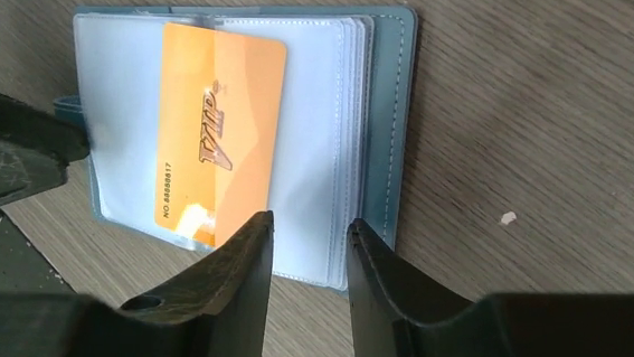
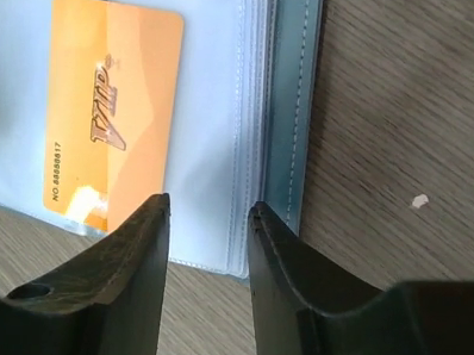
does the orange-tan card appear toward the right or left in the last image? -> left
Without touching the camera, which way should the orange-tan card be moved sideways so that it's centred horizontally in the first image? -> right
